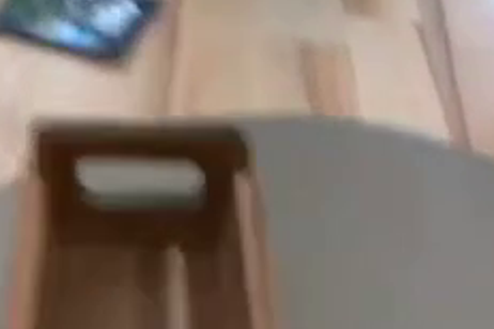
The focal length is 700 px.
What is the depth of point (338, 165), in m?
0.32
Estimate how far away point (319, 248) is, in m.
0.29
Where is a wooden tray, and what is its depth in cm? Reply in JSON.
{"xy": [140, 268], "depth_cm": 25.8}
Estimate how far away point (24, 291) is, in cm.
19.9
